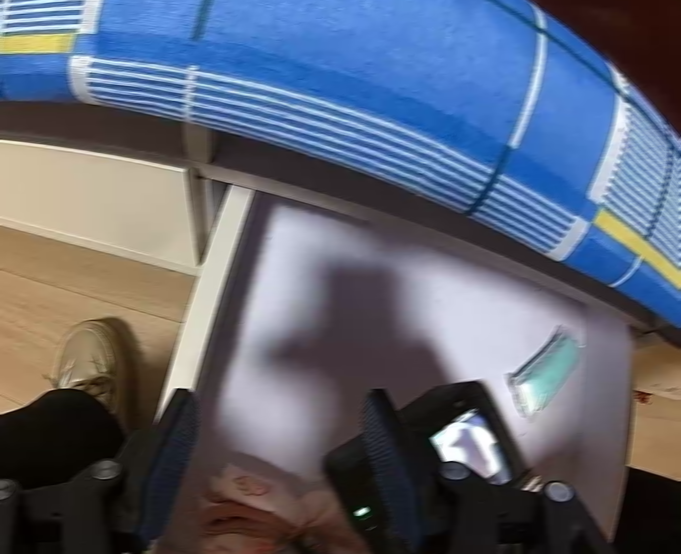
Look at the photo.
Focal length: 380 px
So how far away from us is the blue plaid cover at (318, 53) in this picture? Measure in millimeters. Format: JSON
{"result_mm": 84}
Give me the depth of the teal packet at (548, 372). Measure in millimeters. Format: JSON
{"result_mm": 341}
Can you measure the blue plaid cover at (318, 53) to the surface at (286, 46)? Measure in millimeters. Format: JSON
{"result_mm": 8}
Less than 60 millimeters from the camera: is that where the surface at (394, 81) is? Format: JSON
{"result": false}
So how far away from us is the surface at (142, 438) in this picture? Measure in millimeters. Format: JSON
{"result_mm": 78}
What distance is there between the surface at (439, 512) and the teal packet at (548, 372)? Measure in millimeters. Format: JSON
{"result_mm": 345}
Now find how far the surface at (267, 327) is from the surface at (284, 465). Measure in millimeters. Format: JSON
{"result_mm": 112}
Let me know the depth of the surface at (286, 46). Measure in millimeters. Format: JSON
{"result_mm": 82}
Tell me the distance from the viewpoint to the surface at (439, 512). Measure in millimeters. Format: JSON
{"result_mm": 63}
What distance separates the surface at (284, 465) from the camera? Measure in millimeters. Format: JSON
{"result_mm": 264}
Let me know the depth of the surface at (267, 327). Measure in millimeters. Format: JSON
{"result_mm": 295}
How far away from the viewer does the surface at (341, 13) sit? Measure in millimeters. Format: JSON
{"result_mm": 76}
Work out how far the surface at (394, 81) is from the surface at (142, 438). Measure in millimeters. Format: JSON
{"result_mm": 112}
